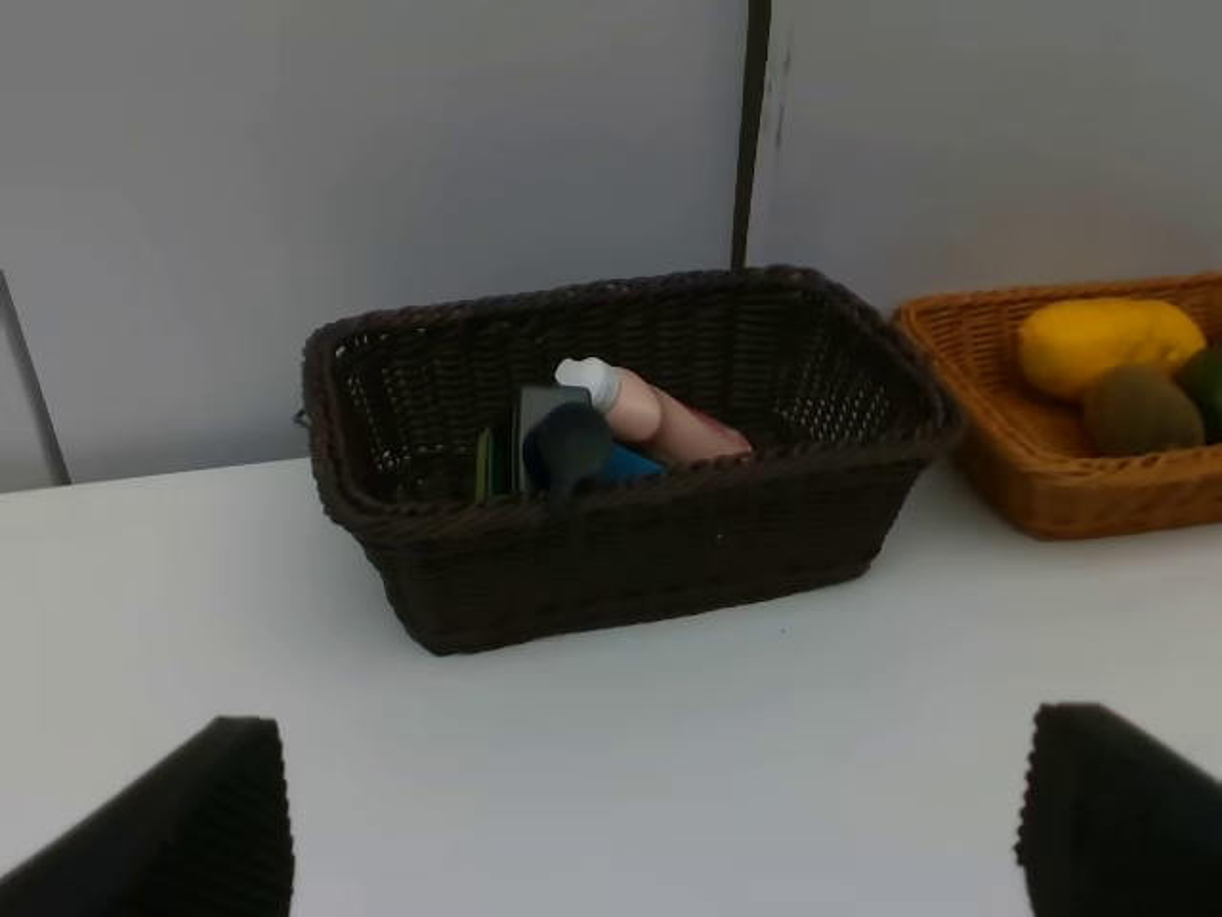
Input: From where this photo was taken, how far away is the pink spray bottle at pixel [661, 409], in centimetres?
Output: approx. 60 centimetres
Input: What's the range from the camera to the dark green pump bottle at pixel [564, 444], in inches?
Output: approx. 20 inches
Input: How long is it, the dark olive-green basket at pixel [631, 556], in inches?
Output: approx. 12 inches
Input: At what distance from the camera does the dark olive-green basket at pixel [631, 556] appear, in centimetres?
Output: approx. 54 centimetres
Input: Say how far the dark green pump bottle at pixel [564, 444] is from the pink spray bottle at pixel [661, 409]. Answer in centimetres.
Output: approx. 12 centimetres
